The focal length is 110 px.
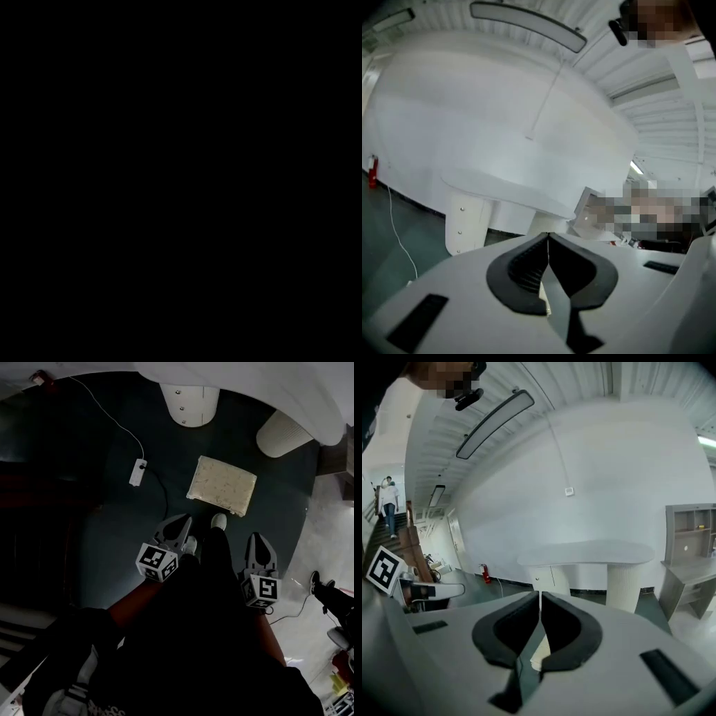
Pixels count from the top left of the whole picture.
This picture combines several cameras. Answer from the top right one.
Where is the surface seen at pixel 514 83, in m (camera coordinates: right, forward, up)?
(-0.278, 0.957, 1.016)

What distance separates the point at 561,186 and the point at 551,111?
886mm

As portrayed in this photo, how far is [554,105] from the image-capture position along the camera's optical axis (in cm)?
110.6

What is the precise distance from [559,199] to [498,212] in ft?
2.491

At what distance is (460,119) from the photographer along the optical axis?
900 millimetres

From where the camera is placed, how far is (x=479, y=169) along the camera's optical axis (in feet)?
3.440

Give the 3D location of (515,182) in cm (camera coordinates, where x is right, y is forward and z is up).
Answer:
(-25.7, 116.6, -5.4)

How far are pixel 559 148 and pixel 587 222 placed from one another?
119.7cm

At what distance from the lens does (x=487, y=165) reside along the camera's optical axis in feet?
3.484

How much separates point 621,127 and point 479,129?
2004mm

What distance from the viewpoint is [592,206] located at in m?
1.454

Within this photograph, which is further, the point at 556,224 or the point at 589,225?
the point at 589,225

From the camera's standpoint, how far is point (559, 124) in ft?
3.809

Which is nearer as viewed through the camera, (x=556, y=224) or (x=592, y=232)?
(x=556, y=224)

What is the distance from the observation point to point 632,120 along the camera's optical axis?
54.19 inches

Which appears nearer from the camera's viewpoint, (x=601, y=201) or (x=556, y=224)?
(x=556, y=224)

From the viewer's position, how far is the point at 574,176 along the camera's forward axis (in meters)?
1.325

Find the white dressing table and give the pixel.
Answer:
(500, 188)
